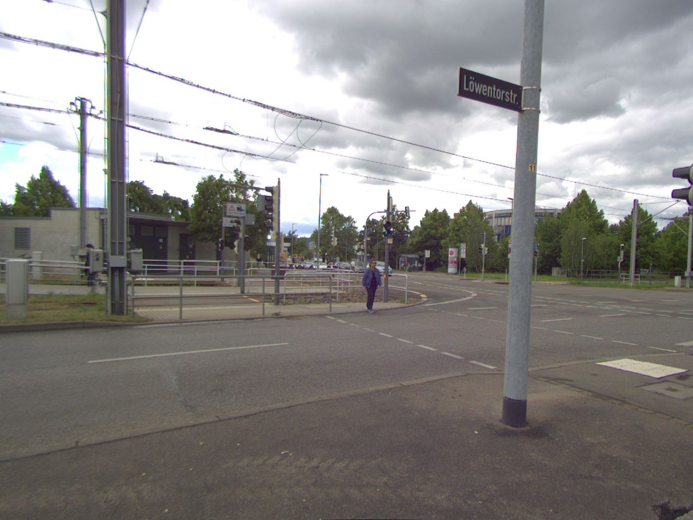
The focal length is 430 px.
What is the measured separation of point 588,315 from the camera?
1208 centimetres

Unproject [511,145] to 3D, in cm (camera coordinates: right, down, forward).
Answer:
(136, -91, 345)

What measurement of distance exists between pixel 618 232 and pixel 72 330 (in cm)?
7337

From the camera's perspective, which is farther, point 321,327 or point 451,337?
point 321,327

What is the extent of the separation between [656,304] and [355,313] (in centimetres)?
1311

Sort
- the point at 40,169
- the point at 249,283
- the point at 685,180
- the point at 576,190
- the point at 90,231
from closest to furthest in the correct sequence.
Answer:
the point at 685,180, the point at 249,283, the point at 90,231, the point at 40,169, the point at 576,190

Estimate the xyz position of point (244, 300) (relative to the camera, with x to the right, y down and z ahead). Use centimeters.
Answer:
(-333, 129, 1432)

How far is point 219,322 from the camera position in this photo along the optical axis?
31.2 feet

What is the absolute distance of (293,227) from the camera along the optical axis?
7992 cm

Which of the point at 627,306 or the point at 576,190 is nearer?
the point at 627,306

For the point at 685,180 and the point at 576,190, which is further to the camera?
the point at 576,190

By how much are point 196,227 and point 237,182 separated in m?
4.35

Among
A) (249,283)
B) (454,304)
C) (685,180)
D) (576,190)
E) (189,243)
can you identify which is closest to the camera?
(685,180)

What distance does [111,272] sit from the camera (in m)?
10.1

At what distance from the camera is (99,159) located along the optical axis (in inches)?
393

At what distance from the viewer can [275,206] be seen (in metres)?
13.9

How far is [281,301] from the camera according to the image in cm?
1390

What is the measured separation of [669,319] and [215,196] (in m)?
26.6

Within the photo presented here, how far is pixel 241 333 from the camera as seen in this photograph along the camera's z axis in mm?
8310

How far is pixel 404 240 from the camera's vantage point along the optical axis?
7669cm

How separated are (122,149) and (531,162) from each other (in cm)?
957

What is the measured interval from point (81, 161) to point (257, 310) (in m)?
15.8

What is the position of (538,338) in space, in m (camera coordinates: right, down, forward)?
(3.80, 1.49, 8.18)
